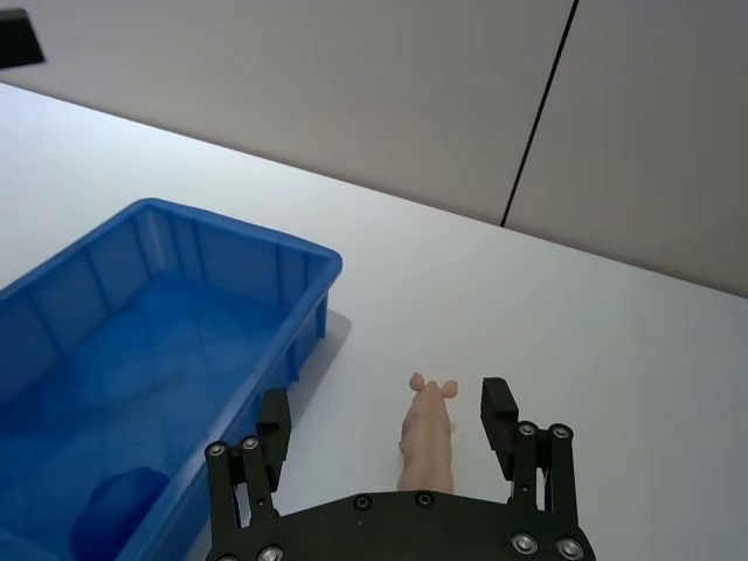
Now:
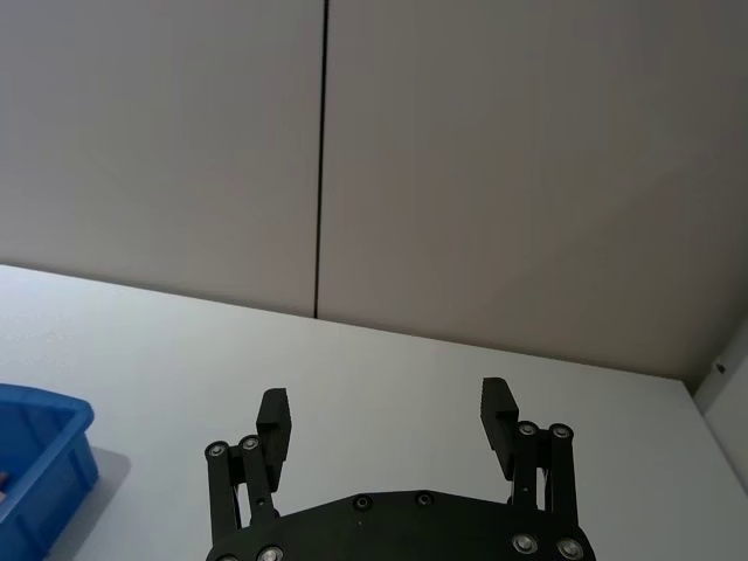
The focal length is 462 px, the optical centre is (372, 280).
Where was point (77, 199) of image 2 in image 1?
[290, 81]
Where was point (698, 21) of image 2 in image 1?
out of view
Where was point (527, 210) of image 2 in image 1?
out of view
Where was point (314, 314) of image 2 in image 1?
[502, 223]
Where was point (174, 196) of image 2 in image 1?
[388, 84]
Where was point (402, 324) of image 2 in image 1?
[596, 245]
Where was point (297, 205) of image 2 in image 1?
[517, 101]
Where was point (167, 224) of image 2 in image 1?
[373, 114]
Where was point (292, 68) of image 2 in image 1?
out of view
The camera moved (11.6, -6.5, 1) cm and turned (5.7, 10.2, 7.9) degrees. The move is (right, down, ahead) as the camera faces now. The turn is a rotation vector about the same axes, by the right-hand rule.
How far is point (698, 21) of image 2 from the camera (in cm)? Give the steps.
Match in image 1: out of view, so can't triangulate
Depth by eye ≈ 34.3 cm
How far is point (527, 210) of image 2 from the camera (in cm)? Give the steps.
Match in image 1: out of view, so can't triangulate
Depth by eye ≈ 44.4 cm
